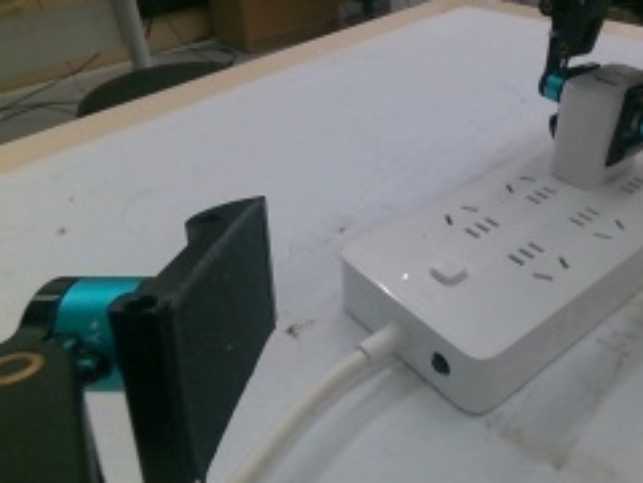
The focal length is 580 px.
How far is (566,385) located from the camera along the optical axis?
0.214m

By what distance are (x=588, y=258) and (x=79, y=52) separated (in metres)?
1.885

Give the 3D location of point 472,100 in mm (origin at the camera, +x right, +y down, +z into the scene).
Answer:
(118, -110, 438)

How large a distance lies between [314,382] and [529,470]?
8.7 centimetres

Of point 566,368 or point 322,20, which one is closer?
point 566,368

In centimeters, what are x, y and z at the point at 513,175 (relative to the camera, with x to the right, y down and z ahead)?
(9.8, -3.4, 28.6)

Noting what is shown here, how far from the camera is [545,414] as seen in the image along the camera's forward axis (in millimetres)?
205

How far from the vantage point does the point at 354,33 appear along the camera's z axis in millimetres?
643

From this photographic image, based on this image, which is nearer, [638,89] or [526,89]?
[638,89]

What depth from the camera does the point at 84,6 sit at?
1787 mm

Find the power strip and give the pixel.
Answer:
[537,250]

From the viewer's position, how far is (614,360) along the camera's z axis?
22.0 cm

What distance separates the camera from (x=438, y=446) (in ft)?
0.659

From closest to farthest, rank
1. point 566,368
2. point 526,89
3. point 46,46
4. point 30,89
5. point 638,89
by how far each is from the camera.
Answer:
point 566,368, point 638,89, point 526,89, point 46,46, point 30,89

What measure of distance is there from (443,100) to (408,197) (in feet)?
0.471

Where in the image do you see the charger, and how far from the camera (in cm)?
(593,130), 25.4 cm

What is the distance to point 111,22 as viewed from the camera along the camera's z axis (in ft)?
6.080

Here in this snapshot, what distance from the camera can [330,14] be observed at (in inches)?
112.40

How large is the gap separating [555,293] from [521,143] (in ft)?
0.621
